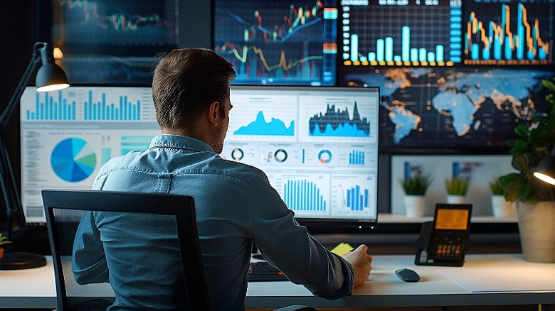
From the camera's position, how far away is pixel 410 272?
210 cm

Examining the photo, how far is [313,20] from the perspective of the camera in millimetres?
2871

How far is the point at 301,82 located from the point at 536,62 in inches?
39.5

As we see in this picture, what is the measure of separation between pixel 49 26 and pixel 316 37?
4.19 feet

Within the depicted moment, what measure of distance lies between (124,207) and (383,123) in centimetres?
179

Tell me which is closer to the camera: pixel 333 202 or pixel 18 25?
pixel 333 202

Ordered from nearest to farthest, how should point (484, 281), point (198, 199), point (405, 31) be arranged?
1. point (198, 199)
2. point (484, 281)
3. point (405, 31)

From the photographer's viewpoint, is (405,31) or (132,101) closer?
(132,101)

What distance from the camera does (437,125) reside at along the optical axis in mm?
2908

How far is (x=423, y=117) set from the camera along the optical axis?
290 centimetres

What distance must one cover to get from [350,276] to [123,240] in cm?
67

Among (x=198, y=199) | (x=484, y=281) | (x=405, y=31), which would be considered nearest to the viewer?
(x=198, y=199)

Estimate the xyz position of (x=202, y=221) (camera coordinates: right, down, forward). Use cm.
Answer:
(-16, 14, 145)

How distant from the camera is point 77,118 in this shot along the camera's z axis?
2.39m

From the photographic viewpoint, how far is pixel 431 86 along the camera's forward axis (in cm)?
289

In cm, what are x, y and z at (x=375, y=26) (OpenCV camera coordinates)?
(41, -54, 287)

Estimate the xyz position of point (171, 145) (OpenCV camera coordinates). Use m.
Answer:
(-0.24, -0.02, 1.56)

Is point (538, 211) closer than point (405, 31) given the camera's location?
Yes

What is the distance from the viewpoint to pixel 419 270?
2.26 m

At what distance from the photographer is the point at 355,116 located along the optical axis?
233cm

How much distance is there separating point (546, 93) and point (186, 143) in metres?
1.94

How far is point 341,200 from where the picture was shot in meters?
2.34

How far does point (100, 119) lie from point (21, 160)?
12.2 inches
